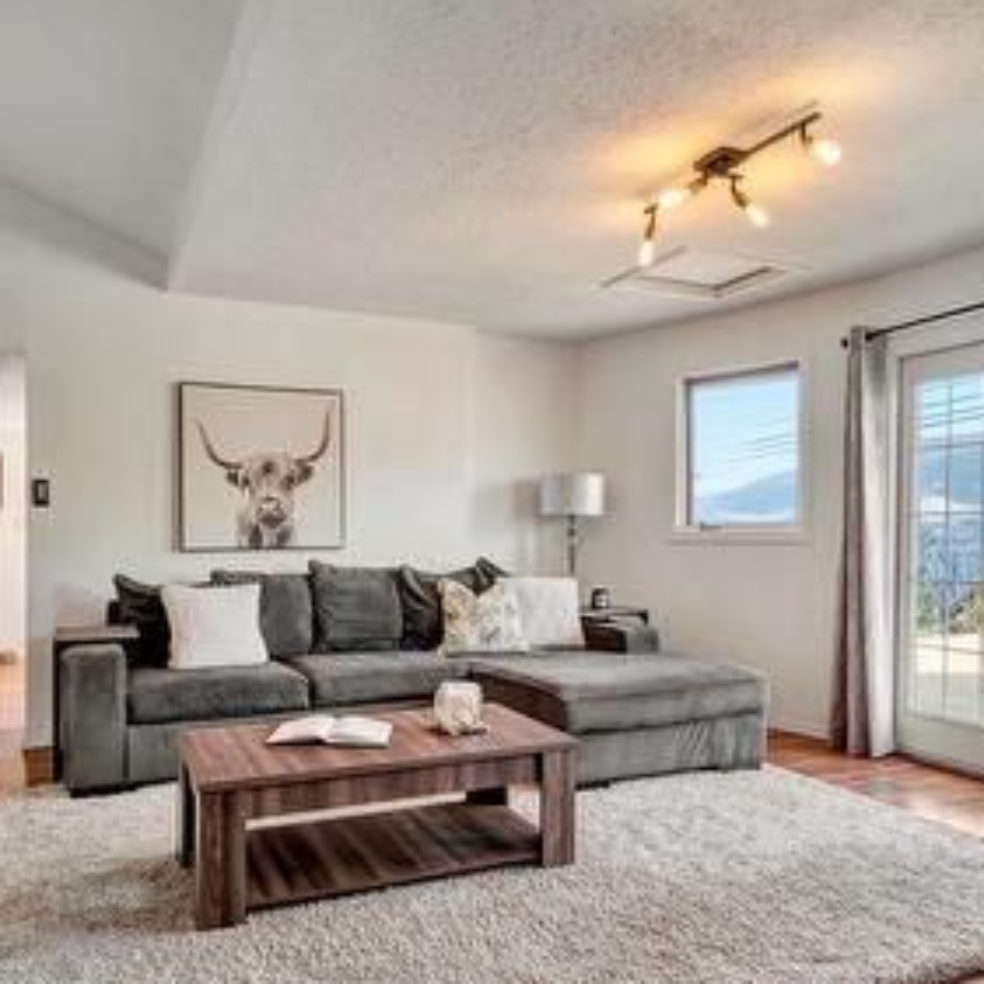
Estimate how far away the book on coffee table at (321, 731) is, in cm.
262.1
